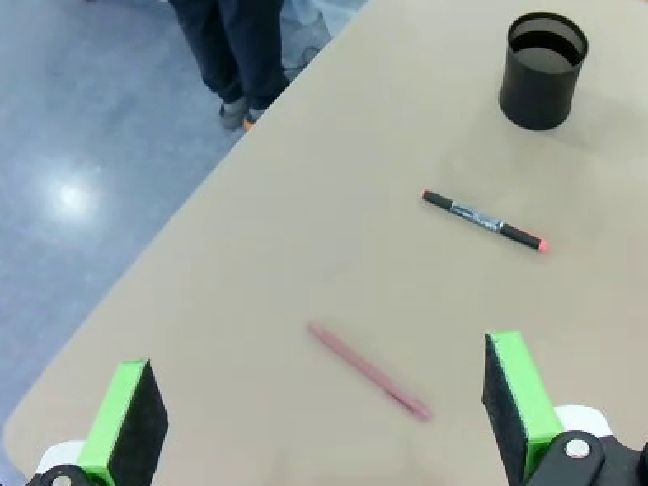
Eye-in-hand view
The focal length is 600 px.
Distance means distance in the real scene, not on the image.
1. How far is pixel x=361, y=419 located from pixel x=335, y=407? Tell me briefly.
Somewhere around 0.027m.
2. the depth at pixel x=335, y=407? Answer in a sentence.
It's roughly 0.535m from the lens.
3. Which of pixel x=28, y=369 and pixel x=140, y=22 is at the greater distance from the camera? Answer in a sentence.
My answer is pixel x=140, y=22.
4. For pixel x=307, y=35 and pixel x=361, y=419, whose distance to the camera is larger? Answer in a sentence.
Pixel x=307, y=35 is farther.
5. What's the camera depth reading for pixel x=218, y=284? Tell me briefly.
0.600m.
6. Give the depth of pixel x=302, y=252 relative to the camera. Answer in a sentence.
I'd say 0.599m.
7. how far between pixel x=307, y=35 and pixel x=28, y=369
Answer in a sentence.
It comes to 1.386m.
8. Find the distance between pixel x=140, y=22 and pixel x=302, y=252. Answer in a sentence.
That's roughly 1.846m.
